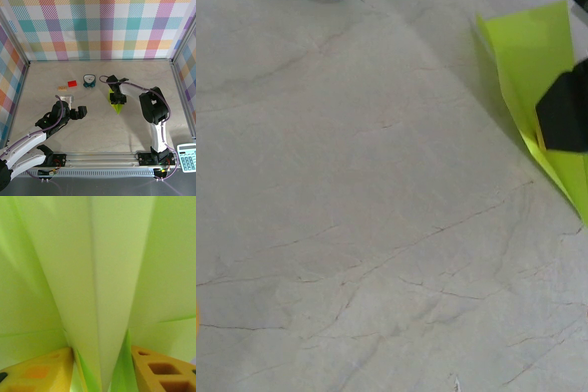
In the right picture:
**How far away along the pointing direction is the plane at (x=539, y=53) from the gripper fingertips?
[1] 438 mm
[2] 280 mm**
[2]

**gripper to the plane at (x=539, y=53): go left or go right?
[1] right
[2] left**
[1]

